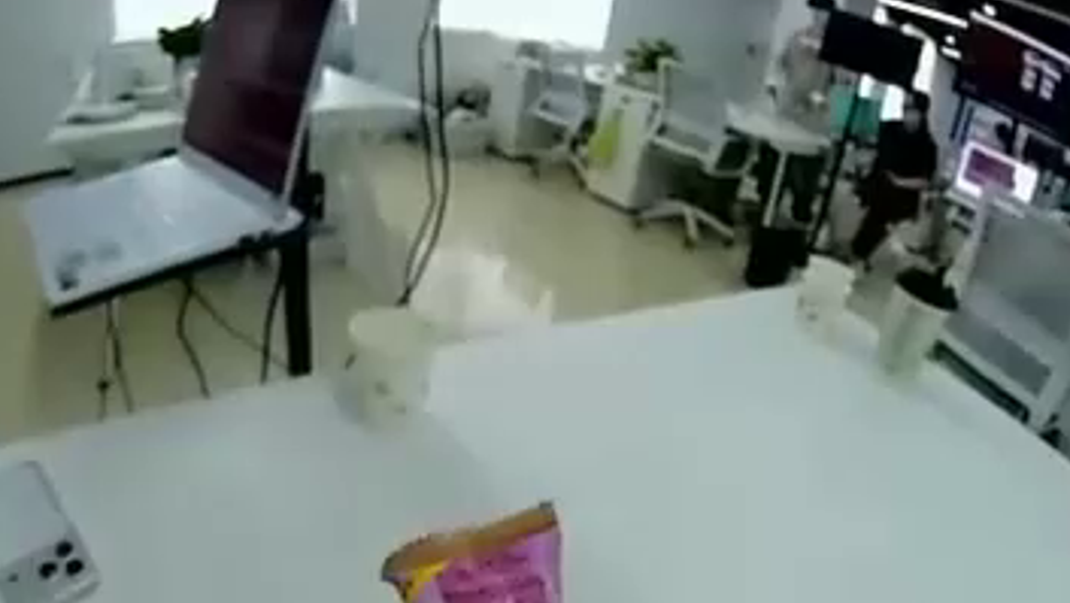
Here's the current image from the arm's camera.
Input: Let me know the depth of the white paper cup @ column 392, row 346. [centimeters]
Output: approximately 48.9 centimeters
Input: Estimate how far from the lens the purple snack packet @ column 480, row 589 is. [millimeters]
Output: approximately 127 millimeters
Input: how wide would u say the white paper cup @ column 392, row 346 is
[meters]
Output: approximately 0.071 meters
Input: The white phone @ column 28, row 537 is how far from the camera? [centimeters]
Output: approximately 34.1 centimeters
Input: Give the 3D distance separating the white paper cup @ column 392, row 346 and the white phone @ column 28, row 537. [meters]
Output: approximately 0.313 meters
